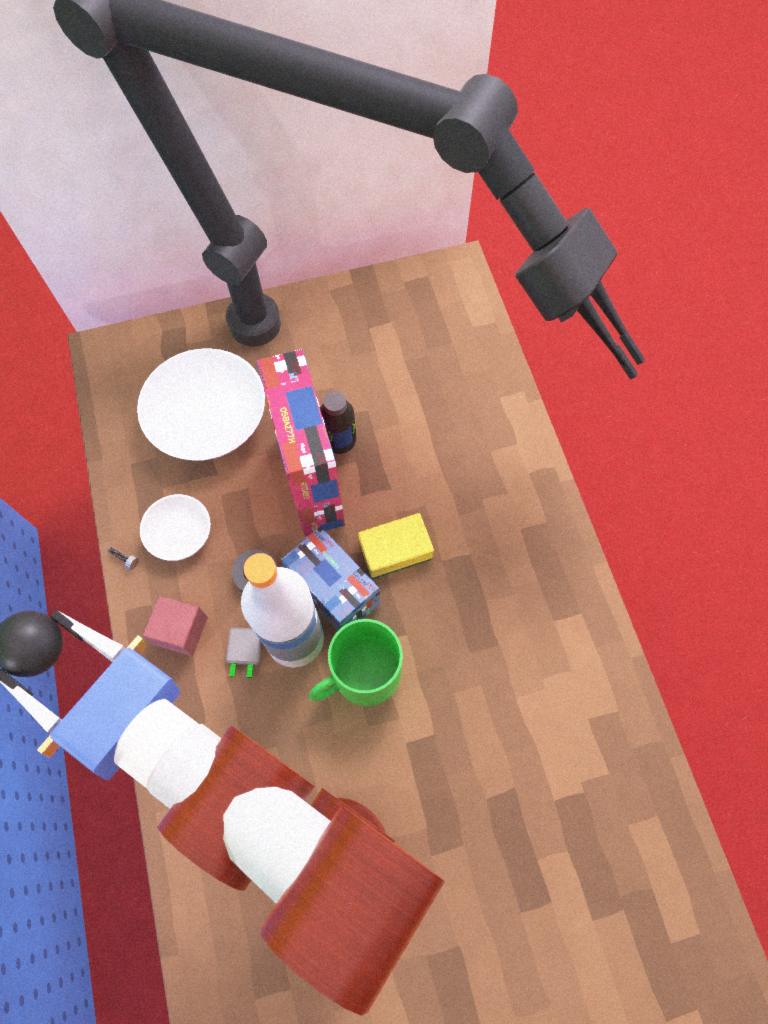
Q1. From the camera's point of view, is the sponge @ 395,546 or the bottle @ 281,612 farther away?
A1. The sponge

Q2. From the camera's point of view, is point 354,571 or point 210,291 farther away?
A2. Point 210,291

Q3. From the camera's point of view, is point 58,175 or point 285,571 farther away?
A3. Point 58,175

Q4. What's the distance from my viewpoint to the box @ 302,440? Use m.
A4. About 0.911 meters

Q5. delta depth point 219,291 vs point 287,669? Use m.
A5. About 0.312 meters

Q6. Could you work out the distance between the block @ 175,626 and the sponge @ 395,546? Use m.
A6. About 0.298 meters

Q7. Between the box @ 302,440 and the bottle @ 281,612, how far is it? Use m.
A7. About 0.207 meters

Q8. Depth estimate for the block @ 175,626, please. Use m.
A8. About 0.986 meters

